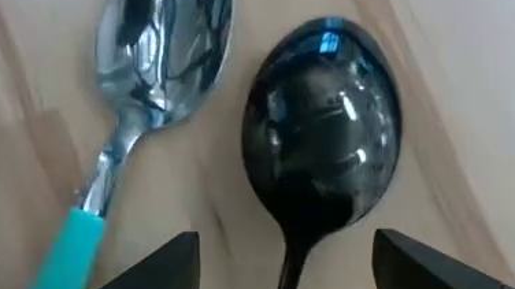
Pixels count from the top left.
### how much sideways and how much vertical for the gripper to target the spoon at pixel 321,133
right 6mm, up 27mm

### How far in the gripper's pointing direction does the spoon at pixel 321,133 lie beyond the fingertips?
13mm

